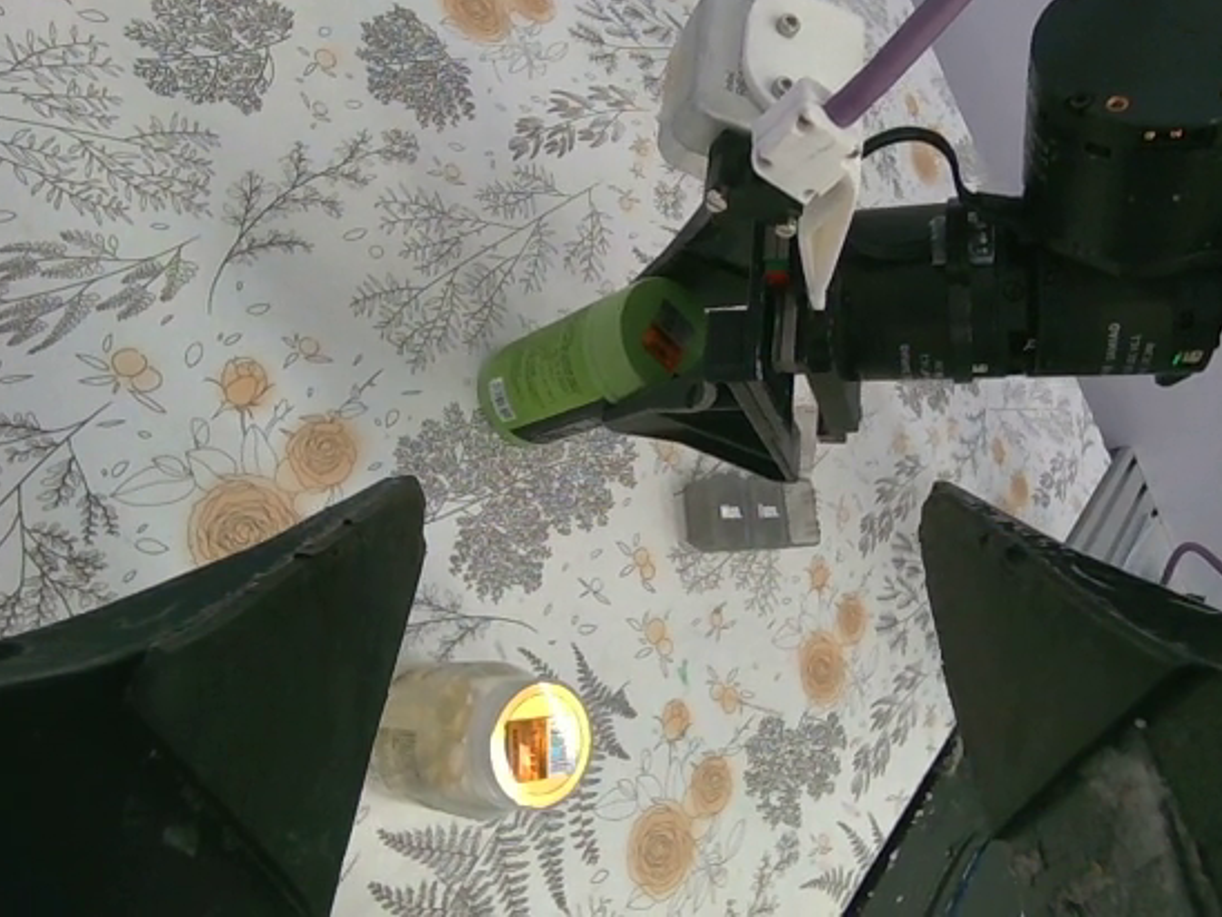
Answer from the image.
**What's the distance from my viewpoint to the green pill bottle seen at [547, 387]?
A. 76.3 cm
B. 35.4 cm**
B

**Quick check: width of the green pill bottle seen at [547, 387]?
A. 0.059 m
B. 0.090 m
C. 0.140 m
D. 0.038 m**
D

